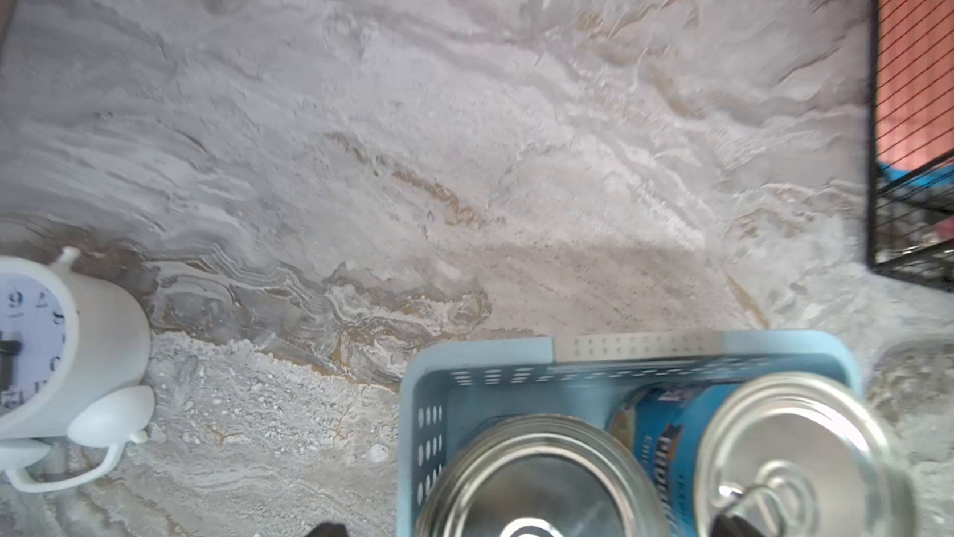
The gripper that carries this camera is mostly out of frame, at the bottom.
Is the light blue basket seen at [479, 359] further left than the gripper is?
yes
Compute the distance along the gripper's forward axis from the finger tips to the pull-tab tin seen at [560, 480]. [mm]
approx. 29mm
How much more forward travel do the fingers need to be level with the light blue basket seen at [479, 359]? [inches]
approx. 3.0in
